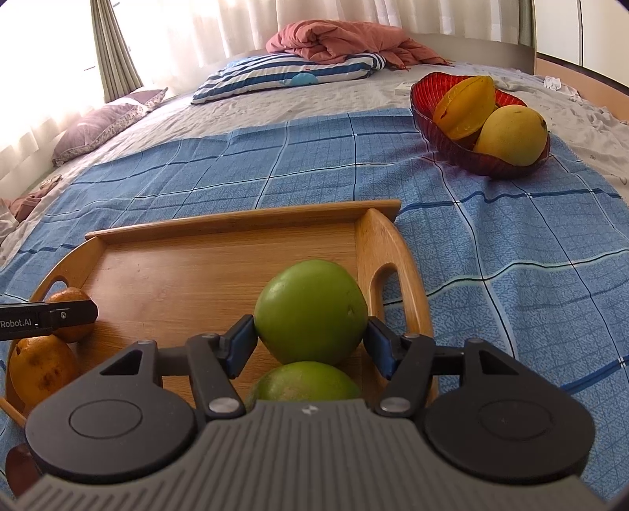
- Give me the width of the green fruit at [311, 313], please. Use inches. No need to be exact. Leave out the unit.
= 2
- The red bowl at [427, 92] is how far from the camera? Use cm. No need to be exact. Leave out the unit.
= 36
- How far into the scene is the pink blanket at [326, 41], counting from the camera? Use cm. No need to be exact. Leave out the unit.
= 80
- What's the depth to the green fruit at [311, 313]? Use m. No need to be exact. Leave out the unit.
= 0.12
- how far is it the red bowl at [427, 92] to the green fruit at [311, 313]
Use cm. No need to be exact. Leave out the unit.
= 39
